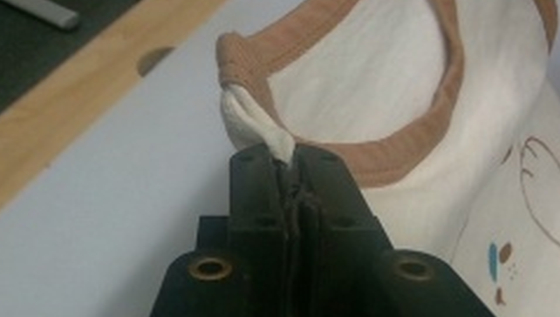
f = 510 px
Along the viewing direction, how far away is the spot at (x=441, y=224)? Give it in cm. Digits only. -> 15
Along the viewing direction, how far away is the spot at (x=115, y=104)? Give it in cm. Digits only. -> 40
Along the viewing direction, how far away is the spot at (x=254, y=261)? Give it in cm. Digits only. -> 8
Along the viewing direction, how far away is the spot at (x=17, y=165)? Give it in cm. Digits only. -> 39
